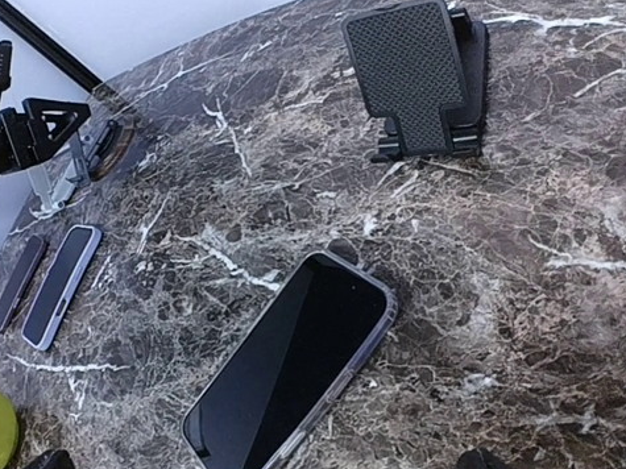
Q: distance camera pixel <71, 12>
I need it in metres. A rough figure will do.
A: Approximately 0.68m
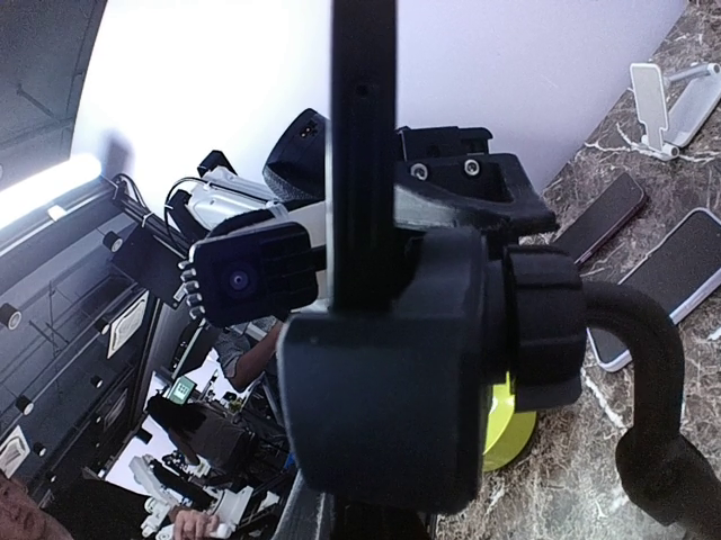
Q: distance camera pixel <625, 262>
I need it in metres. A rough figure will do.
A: Approximately 0.30m
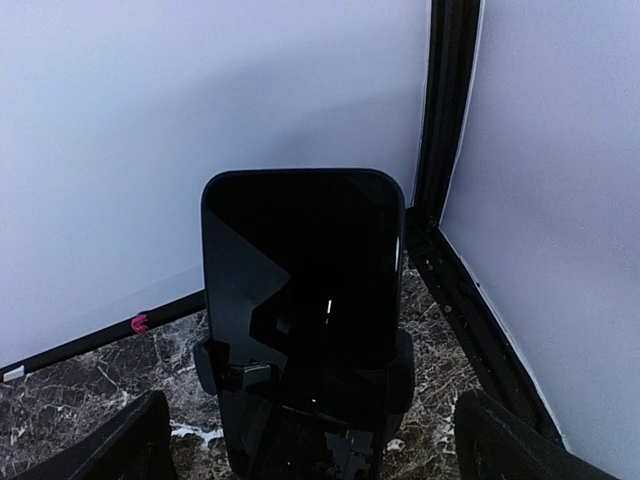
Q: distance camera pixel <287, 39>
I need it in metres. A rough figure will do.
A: Approximately 0.22m
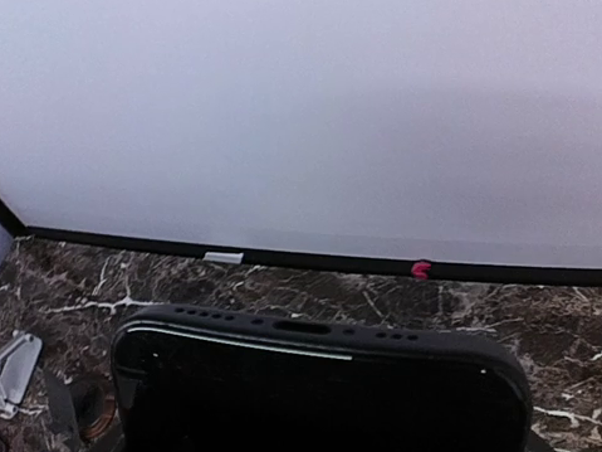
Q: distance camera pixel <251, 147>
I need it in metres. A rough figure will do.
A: Approximately 0.46m
